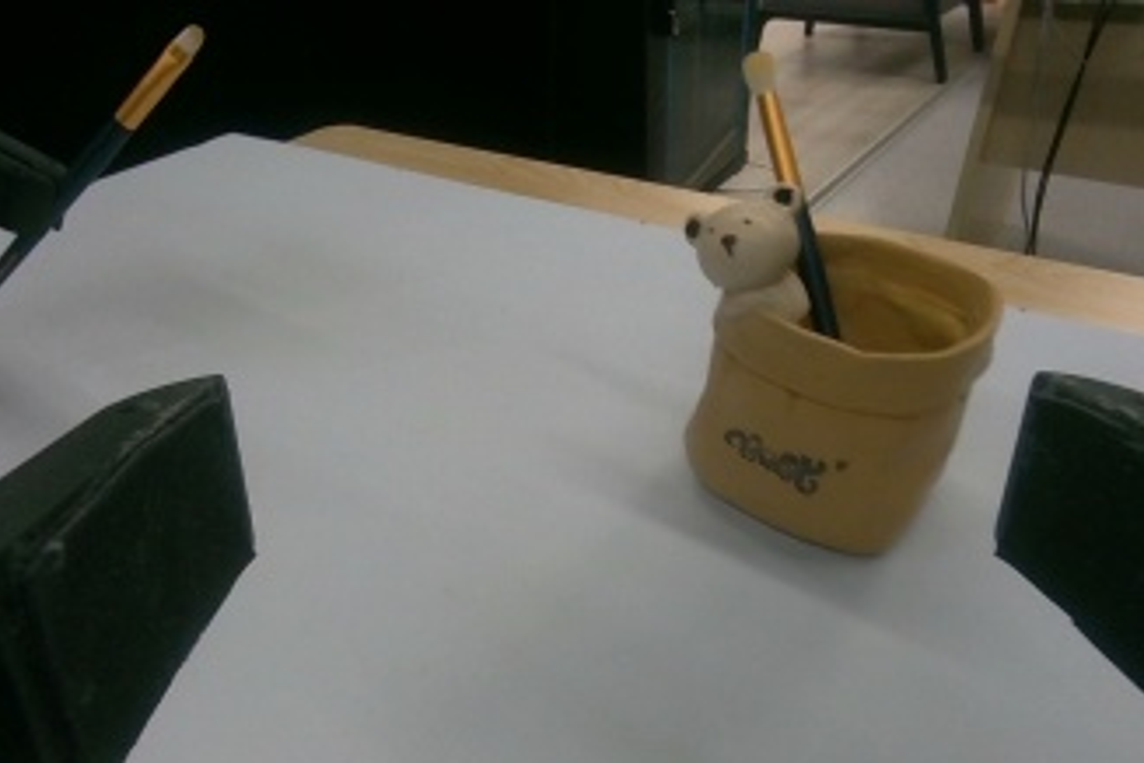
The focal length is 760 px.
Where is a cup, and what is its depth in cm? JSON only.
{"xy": [844, 411], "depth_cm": 20.8}
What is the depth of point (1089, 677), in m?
0.201
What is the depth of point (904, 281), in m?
0.240
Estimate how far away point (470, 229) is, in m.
0.455
